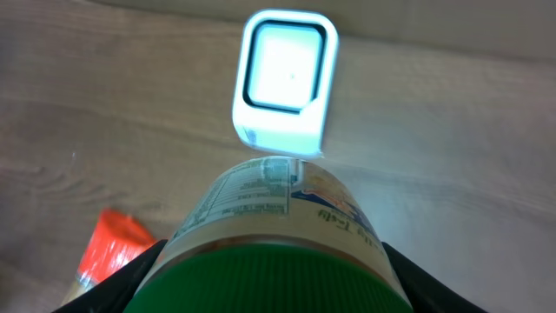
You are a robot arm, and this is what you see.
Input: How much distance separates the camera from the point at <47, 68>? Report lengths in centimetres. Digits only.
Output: 41.8
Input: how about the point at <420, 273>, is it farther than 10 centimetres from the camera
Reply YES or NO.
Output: NO
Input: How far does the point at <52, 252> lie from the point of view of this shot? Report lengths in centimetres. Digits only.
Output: 33.8
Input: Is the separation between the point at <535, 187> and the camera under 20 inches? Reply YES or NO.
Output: YES
